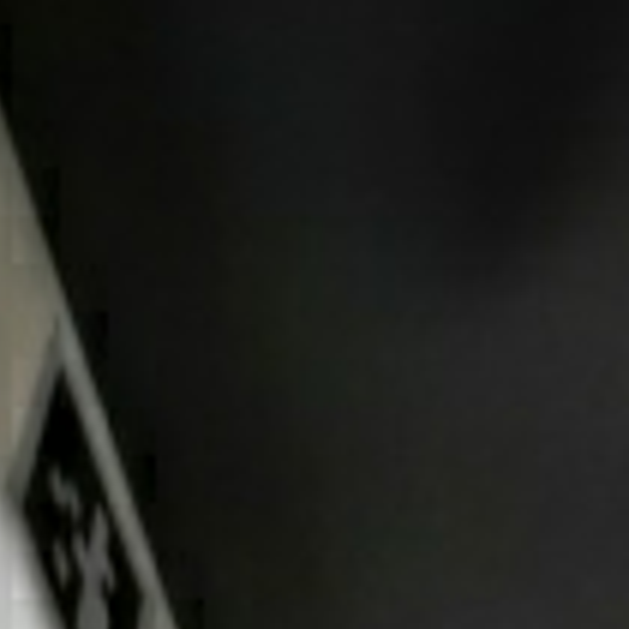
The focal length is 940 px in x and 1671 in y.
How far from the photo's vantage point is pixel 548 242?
11.4 cm

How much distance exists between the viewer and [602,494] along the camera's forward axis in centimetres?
12.1

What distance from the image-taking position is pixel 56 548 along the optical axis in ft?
0.315

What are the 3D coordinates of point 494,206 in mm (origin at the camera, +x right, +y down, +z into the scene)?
(21, -7, 112)

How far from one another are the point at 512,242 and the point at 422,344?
13mm

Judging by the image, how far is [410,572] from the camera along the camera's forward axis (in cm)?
12.2

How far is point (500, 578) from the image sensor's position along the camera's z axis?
0.403ft

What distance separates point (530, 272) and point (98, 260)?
51 millimetres

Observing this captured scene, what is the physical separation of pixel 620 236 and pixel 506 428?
0.061 ft

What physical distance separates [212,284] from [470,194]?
0.031 m

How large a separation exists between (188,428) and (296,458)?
0.014m

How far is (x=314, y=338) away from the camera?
0.375ft

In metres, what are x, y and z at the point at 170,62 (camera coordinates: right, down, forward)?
(-0.016, -0.016, 0.107)

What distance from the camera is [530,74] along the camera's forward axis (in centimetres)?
11.0

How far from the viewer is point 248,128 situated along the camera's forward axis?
0.108m

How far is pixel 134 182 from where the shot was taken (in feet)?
0.358

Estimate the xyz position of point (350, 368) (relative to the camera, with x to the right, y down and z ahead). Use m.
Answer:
(0.004, 0.004, 0.115)
